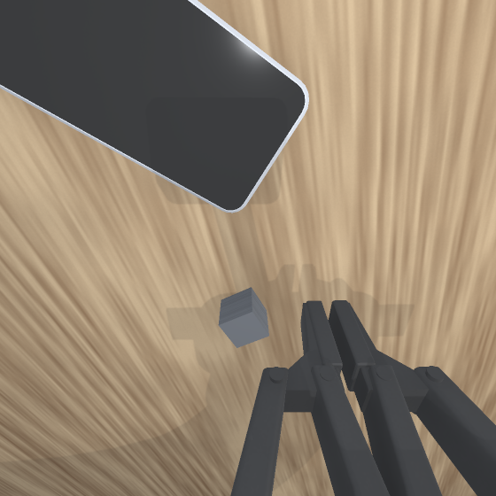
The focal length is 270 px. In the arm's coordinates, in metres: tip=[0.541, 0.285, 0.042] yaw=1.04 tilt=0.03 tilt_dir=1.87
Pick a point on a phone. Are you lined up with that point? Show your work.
Phone: at (156, 88)
Spot straight below the gripper: (300, 248)
Offset right in the picture: about -0.068 m
Offset up in the picture: about 0.084 m
Picture right, in the arm's axes = (cos(yaw), sin(yaw)) = (cos(1.04), sin(1.04)) = (0.506, 0.862)
Picture up, in the arm's axes = (-sin(yaw), cos(yaw)) = (-0.862, 0.506)
Move = offset right * picture right + offset up * picture up = -0.068 * (0.506, 0.862) + 0.084 * (-0.862, 0.506) = (-0.107, -0.016) m
New position = tip + move = (0.541, 0.285) + (-0.107, -0.016) = (0.434, 0.269) m
Length of the move = sqrt((-0.107)^2 + (-0.016)^2) = 0.108 m
Lined up (within 0.02 m)? 0.108 >= 0.02, so no
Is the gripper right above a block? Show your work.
Block: at (244, 318)
Spot straight below the gripper: (300, 248)
Offset right in the picture: about -0.035 m
Offset up in the picture: about -0.033 m
Picture right, in the arm's axes = (cos(yaw), sin(yaw)) = (cos(1.04), sin(1.04)) = (0.506, 0.862)
Picture up, in the arm's axes = (-sin(yaw), cos(yaw)) = (-0.862, 0.506)
Move = offset right * picture right + offset up * picture up = -0.035 * (0.506, 0.862) + (-0.033) * (-0.862, 0.506) = (0.011, -0.047) m
New position = tip + move = (0.541, 0.285) + (0.011, -0.047) = (0.552, 0.238) m
Length of the move = sqrt(0.011^2 + (-0.047)^2) = 0.048 m
Lined up (within 0.02 m)? 0.048 >= 0.02, so no
